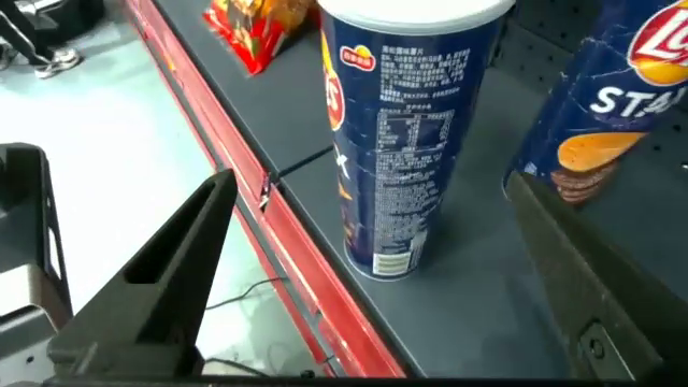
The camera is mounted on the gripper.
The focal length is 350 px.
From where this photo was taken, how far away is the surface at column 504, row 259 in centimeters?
27.0 cm
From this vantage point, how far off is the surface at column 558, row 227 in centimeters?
9.2 cm
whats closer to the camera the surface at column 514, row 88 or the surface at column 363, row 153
the surface at column 363, row 153
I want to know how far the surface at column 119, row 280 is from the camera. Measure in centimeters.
7.8 cm
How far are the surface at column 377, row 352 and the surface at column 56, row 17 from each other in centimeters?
287.5 cm
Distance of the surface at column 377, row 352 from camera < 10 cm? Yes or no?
no
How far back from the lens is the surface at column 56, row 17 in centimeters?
215.6 cm
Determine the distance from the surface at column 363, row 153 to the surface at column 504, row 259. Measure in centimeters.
17.8 cm
